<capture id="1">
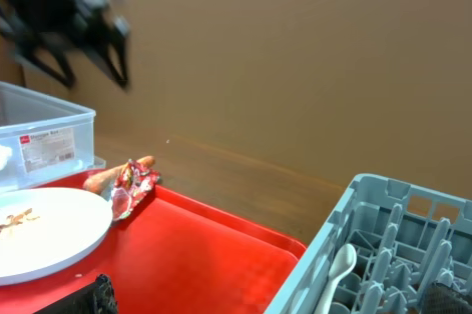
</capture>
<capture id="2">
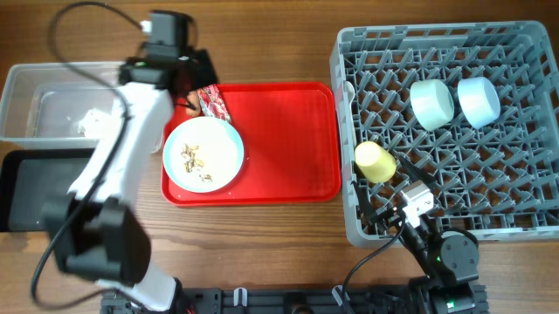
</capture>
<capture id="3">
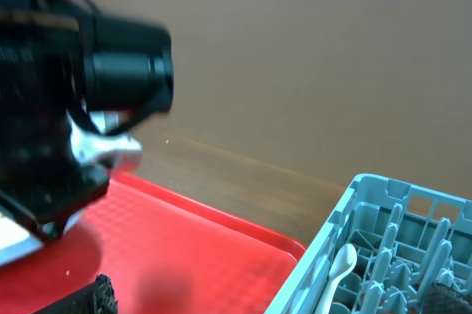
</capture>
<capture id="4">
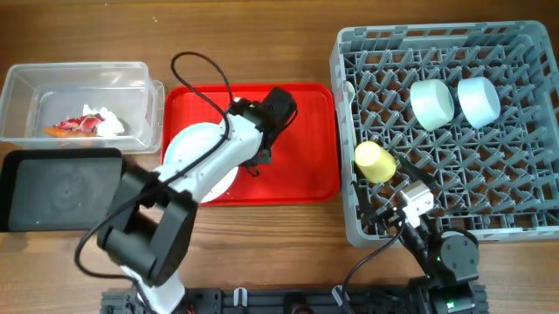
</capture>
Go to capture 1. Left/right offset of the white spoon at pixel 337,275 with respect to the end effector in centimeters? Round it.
7 cm right
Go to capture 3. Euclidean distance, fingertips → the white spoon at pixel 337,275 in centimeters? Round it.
27 cm
